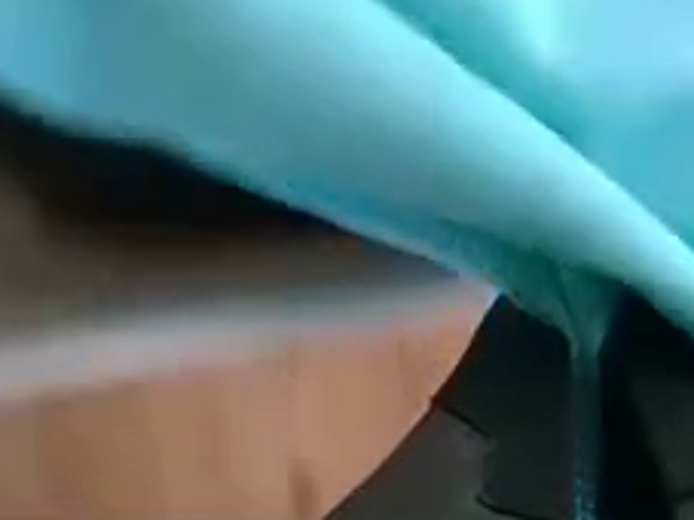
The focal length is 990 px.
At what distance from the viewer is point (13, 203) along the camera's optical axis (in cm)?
33.3

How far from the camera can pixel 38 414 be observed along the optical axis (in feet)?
1.090

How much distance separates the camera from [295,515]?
35.6 cm

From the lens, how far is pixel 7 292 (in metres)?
0.331

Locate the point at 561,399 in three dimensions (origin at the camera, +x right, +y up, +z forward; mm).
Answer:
(17, -11, 77)

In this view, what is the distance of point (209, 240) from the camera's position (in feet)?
1.153

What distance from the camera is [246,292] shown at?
35.5cm

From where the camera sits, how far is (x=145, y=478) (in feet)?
1.118

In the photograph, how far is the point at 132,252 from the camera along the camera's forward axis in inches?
13.52

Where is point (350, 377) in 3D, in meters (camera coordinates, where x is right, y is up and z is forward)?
(0.002, -0.041, 0.365)

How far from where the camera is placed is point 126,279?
1.123 feet

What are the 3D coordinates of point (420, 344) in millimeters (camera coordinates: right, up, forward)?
(28, -31, 374)
